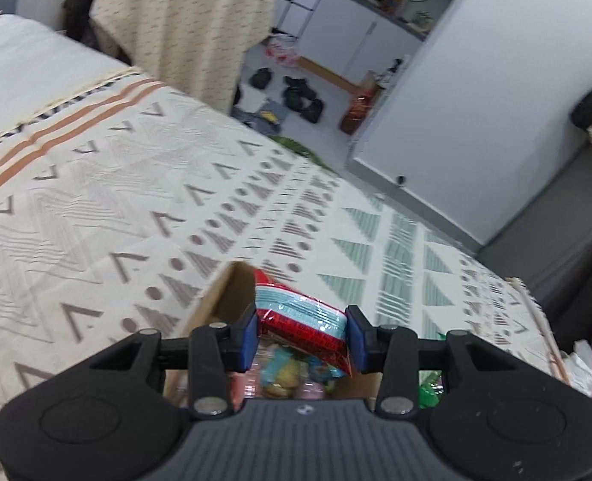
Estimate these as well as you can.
Estimate the camera's range to the red snack packet. In millimeters, please. A rough figure will do. Leave out the unit.
130
Do you see a patterned bedspread anywhere?
Yes.
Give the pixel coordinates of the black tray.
No black tray visible.
Tell which is farther away: the spot at (163, 199) or the spot at (487, 71).
spot at (487, 71)
